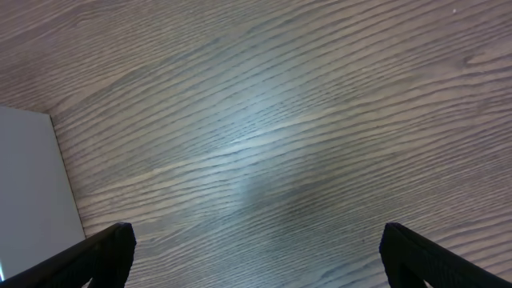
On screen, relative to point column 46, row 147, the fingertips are lower.
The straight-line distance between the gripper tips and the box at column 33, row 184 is 27 centimeters.
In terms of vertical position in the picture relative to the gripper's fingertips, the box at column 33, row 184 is further up.
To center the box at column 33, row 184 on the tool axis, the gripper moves 22 centimeters to the left and 7 centimeters down.
